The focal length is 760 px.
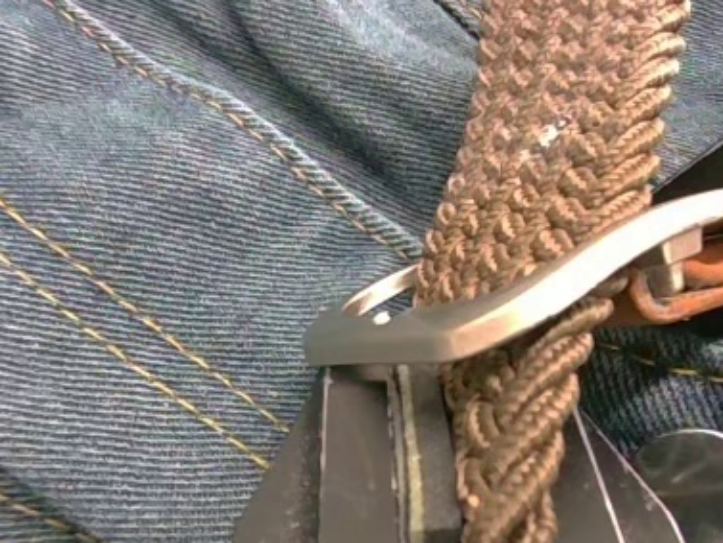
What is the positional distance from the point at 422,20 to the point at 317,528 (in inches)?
3.53

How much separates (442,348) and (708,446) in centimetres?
3.6

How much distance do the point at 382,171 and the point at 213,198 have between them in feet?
0.083

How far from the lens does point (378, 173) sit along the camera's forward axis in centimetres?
11.4

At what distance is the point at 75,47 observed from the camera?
0.112m

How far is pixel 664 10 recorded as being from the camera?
79 mm

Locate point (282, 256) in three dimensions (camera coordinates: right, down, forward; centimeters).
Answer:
(-1.1, -0.2, 10.5)

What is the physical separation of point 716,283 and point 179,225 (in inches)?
2.67

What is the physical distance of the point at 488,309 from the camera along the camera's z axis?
0.221 ft

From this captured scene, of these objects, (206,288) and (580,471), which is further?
(206,288)

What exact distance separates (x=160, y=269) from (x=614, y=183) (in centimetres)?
5.8

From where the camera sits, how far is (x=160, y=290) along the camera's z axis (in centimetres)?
9.9

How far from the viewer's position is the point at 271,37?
11.3 centimetres

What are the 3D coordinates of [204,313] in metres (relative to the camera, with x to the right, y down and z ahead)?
(-0.020, 0.006, 0.099)

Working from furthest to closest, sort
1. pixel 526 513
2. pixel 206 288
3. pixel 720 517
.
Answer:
pixel 206 288, pixel 720 517, pixel 526 513

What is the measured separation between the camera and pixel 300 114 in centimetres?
11.5

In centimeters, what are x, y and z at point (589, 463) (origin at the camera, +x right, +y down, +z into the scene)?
(2.0, 1.7, 6.5)

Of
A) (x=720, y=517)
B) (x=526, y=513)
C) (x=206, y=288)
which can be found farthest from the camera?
(x=206, y=288)

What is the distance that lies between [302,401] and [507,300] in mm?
37

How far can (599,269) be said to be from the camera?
0.222 ft

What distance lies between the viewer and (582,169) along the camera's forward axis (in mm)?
73

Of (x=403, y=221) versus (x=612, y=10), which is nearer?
(x=612, y=10)
